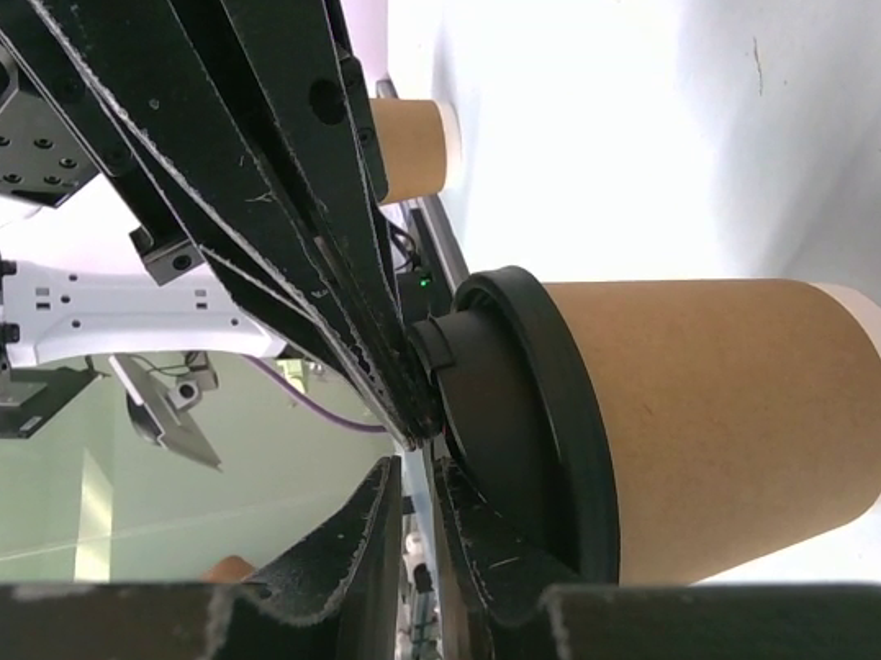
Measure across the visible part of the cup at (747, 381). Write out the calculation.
True size ~ 6.4 cm
Opposite edges: (722, 280), (789, 545)
Size in the image = sqrt((789 - 722)**2 + (545 - 280)**2) = 273 px
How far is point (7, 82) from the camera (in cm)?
21.6
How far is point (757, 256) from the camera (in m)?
0.19
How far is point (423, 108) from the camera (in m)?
0.45
